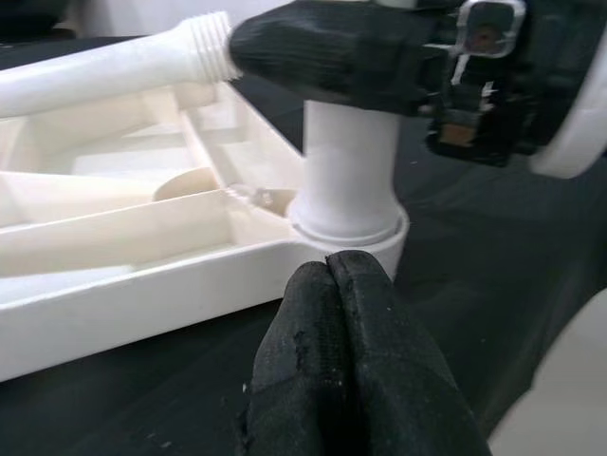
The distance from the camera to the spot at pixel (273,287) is 6.8 inches.
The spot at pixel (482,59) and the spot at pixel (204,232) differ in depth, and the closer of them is the spot at pixel (482,59).
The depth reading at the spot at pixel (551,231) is 9.4 inches.
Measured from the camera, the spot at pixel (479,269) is 8.2 inches away.
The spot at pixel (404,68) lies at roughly 4.4 inches from the camera.
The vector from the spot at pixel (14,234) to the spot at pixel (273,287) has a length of 4.5 inches.
